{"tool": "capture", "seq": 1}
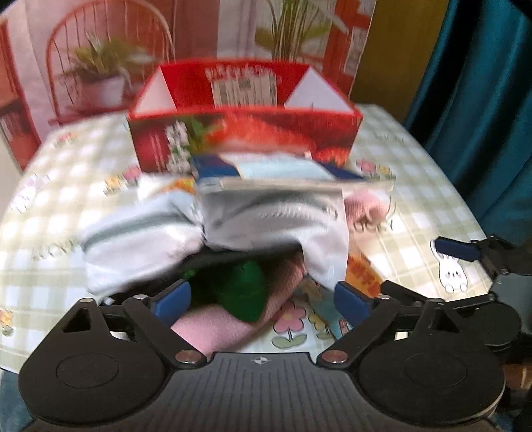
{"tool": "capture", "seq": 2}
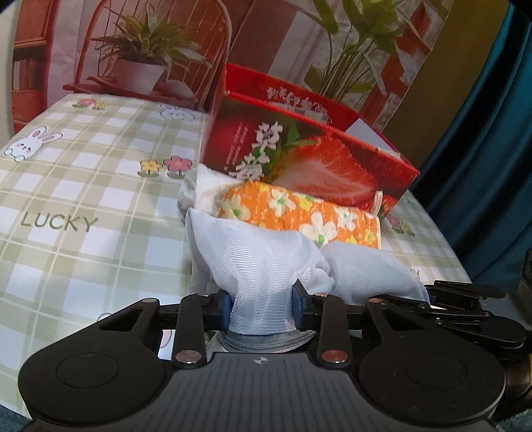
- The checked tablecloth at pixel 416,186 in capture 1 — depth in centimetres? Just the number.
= 43.2
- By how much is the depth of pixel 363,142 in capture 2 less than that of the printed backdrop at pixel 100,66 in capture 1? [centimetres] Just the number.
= 18.0
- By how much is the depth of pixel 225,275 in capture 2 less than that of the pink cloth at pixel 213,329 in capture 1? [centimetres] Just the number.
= 7.3
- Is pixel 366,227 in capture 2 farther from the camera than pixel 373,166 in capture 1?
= No.
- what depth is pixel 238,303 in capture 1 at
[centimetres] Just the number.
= 20.2
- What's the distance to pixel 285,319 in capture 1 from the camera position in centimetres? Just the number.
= 25.5
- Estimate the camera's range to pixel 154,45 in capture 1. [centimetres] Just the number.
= 45.3
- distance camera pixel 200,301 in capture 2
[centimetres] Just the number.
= 9.5
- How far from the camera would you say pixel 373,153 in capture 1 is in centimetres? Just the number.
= 47.1
